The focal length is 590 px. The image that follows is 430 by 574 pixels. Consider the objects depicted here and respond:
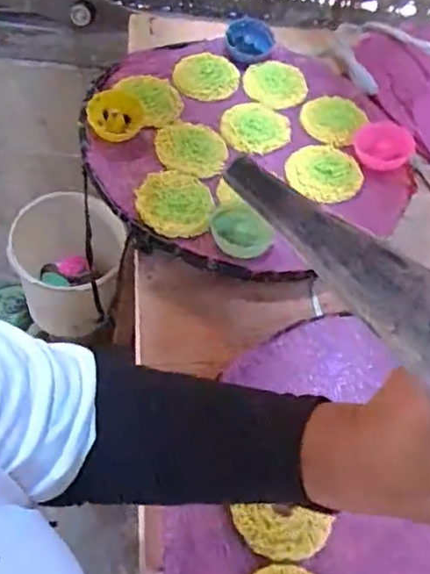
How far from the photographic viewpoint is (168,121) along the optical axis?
25.28 inches

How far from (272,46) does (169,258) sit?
32.6 centimetres

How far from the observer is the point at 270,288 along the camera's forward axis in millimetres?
595

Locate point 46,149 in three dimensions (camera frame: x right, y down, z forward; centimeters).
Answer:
(-35.9, -29.3, 119.9)

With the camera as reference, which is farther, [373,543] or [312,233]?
[373,543]

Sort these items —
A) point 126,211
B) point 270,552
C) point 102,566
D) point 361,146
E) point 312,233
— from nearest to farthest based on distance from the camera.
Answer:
point 312,233
point 270,552
point 126,211
point 361,146
point 102,566

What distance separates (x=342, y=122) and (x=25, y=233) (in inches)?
28.95

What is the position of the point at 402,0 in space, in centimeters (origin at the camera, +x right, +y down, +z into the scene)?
(34.1, -52.2, 105.0)

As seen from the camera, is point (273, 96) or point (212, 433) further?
point (273, 96)

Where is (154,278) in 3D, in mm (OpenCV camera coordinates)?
(-60, -9, 577)

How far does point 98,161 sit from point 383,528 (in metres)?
0.416

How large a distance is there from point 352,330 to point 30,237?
0.810 m

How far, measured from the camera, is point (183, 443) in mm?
369

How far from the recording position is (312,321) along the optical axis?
0.563 meters

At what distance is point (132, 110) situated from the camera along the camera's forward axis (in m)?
0.628

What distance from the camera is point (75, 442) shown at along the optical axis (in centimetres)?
35.5

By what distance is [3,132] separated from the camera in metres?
1.145

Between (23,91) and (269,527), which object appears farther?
(23,91)

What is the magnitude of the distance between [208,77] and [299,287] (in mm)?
282

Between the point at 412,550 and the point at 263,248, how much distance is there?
26.9cm

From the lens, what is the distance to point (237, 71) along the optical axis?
0.700 meters

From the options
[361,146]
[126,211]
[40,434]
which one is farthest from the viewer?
[361,146]

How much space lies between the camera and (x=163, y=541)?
1.494 ft
